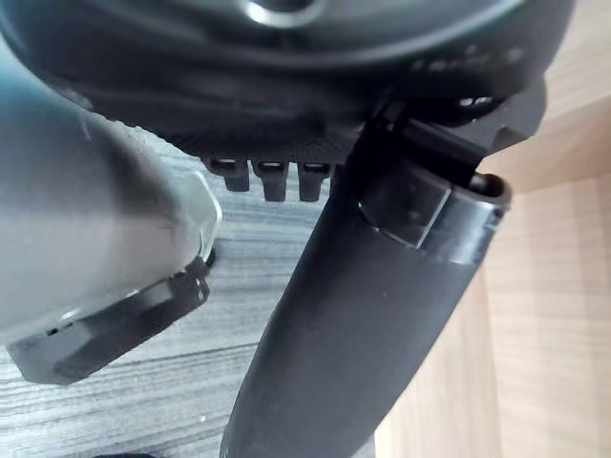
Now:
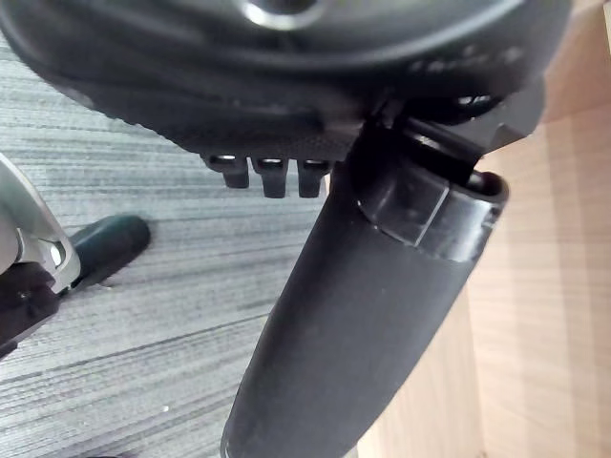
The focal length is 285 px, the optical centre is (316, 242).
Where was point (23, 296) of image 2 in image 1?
moved
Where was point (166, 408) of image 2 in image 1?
[203, 418]
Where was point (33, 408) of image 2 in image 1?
[87, 402]
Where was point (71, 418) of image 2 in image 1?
[119, 416]
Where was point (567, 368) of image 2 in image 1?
[593, 421]
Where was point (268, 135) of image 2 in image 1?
on the gripper
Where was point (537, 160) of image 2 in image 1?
[562, 215]
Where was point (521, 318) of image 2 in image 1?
[547, 367]
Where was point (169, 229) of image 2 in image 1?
[226, 248]
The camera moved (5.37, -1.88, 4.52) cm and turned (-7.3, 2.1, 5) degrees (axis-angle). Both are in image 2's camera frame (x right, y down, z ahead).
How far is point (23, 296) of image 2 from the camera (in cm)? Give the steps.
Same point in image 1: it moved, so can't triangulate
Depth ≈ 19.3 cm
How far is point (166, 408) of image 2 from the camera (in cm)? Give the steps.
Same point in image 1: (203, 418)
Lens distortion: small
With the camera's turn undone = (203, 418) rotated by (7.3, -2.1, -5) degrees = (212, 382)
Parallax in x = 212 - 166 = 46 px
Pixels from centre = 212 - 316 = -104 px
Depth = (focal length · move right - pixels from centre · move ahead) / parallax = (285 · 5.37 - (-104) · 4.52) / 46 = (1530.45 - (-470.08)) / 46 = 2000.53 / 46 = 43.5 cm
